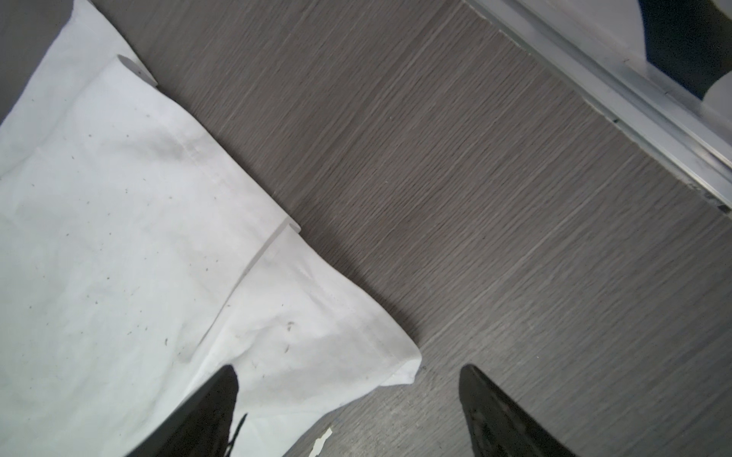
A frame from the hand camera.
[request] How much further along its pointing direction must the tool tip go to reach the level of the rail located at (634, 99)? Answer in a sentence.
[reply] Along the gripper's pointing direction, the rail located at (634, 99) lies ahead of the fingertips by 10.4 centimetres.
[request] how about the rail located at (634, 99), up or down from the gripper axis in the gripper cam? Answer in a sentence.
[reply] For pointing at the rail located at (634, 99), the required shift in the wrist image is up.
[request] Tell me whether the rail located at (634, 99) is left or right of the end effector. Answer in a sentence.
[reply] The rail located at (634, 99) is positioned to the gripper's right.
